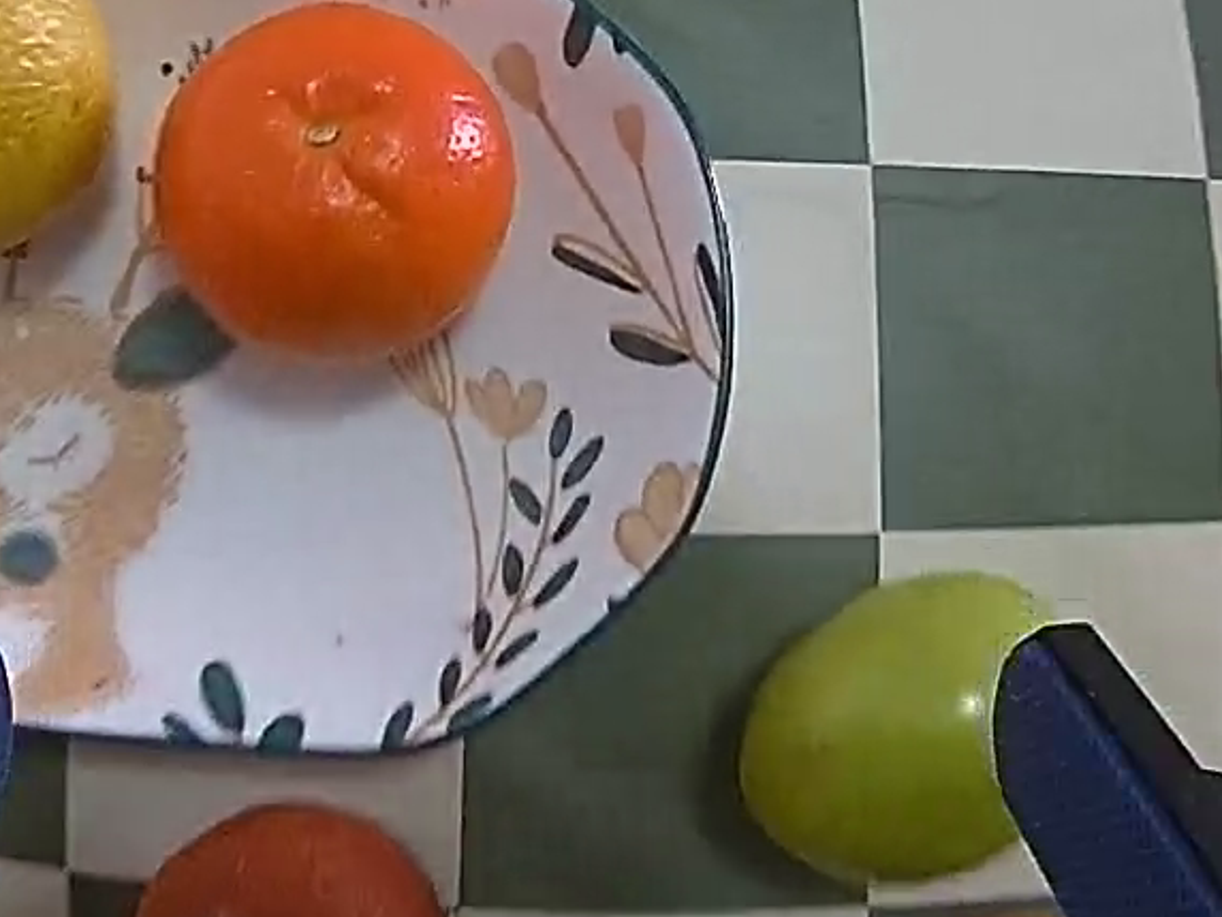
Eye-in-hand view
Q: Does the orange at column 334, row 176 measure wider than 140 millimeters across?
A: No
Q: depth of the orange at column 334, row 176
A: 20.8 centimeters
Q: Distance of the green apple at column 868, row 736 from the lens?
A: 19.6 centimeters
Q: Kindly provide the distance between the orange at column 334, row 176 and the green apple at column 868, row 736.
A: 12.4 centimeters
